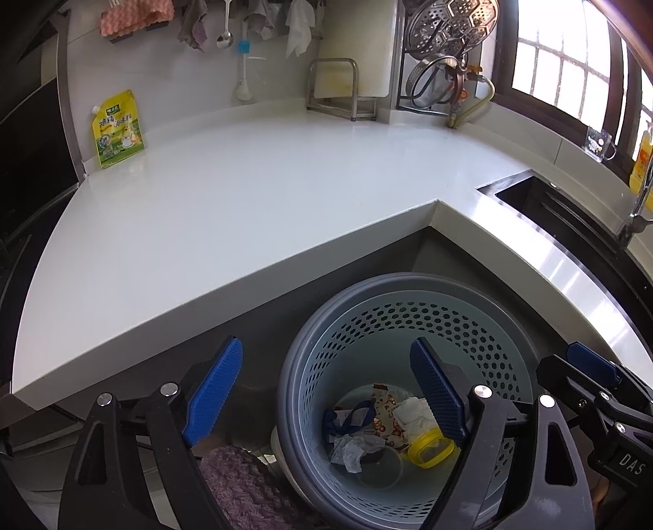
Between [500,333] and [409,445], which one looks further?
[409,445]

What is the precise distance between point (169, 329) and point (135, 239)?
113 mm

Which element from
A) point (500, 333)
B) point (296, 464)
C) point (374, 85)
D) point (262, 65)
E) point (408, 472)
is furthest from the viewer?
point (262, 65)

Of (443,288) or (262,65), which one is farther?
(262,65)

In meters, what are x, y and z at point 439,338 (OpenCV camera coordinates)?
(0.154, 0.090, 0.309)

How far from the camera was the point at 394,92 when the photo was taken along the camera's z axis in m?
0.497

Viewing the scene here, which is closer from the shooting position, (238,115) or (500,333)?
(500,333)

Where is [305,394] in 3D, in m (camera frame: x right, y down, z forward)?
(-0.020, 0.114, 0.215)

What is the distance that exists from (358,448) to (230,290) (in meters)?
0.297

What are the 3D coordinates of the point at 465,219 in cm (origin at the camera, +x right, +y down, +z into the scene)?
(15.0, -5.7, 23.6)

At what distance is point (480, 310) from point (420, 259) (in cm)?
12.0

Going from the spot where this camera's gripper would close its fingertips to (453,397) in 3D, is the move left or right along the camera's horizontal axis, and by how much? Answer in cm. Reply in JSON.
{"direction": "right", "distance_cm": 4.2}

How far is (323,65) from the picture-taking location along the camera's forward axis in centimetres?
51.4

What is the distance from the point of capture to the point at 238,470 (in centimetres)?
29.5

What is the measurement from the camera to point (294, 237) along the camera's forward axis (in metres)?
0.192

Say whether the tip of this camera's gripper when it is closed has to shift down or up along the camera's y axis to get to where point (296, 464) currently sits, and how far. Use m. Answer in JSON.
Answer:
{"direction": "down", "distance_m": 0.098}

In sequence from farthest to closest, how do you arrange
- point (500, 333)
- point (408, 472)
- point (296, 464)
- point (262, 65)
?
point (262, 65)
point (408, 472)
point (500, 333)
point (296, 464)

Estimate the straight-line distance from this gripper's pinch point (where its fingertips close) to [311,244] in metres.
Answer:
0.081

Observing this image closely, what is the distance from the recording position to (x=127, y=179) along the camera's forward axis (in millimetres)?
310

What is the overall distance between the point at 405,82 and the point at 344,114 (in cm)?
18.6

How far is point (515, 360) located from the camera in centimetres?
21.2

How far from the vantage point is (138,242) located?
186 mm

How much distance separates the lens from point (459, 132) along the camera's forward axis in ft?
2.061

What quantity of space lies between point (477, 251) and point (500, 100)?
80.1 centimetres

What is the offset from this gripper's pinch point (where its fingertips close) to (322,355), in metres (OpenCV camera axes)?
(-0.004, 0.051, 0.119)

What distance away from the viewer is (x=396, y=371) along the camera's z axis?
376 millimetres

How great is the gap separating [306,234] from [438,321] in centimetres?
20.9
